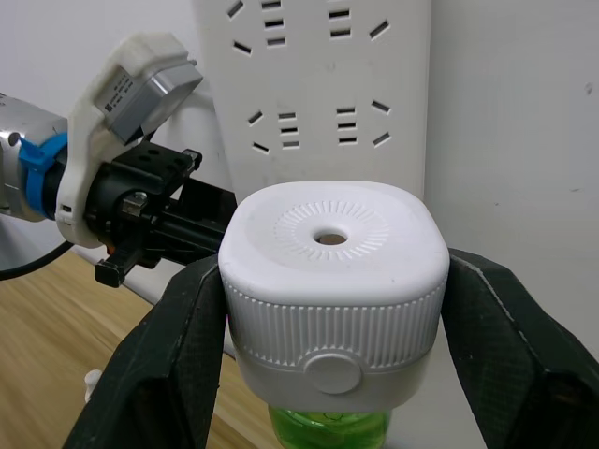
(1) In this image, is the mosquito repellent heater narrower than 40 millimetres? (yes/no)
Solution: No.
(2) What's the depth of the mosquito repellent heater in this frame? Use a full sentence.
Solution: By my estimate, the mosquito repellent heater is 77 millimetres from the camera.
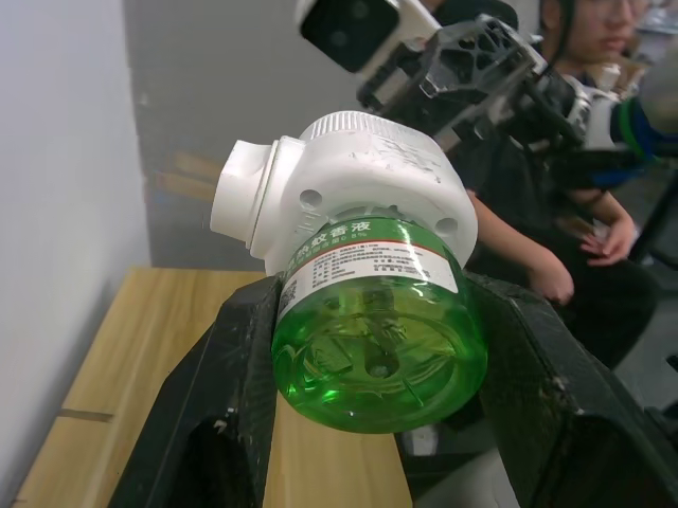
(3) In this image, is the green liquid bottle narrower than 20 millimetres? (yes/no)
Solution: No.
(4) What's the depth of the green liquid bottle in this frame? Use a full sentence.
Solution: By my estimate, the green liquid bottle is 74 millimetres from the camera.
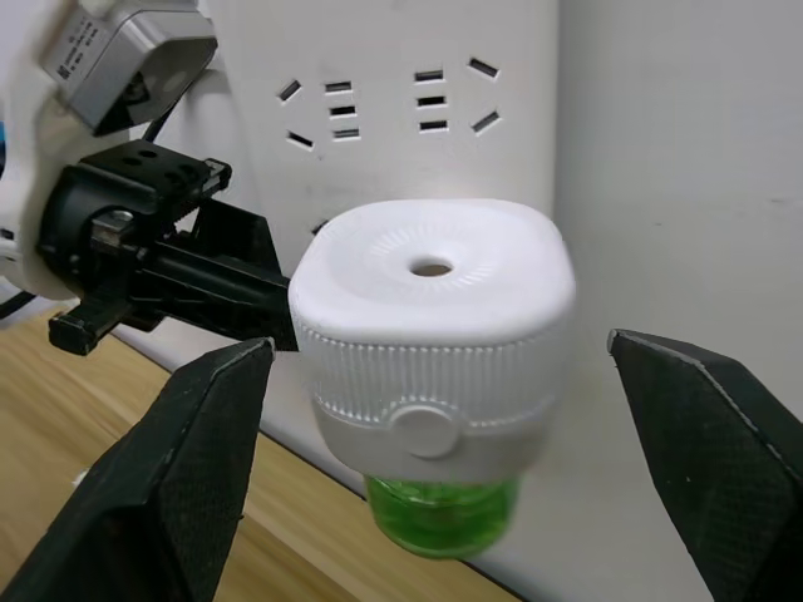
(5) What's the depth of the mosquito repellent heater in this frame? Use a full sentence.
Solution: By my estimate, the mosquito repellent heater is 82 millimetres from the camera.
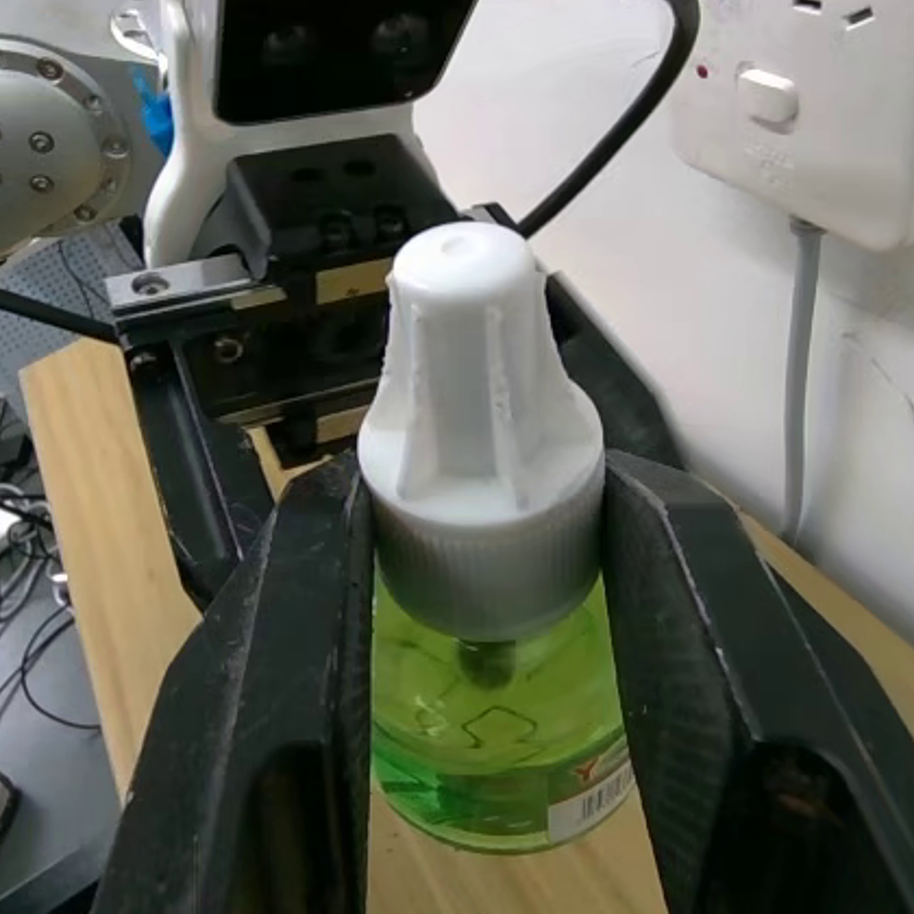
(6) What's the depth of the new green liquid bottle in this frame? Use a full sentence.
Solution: By my estimate, the new green liquid bottle is 101 millimetres from the camera.
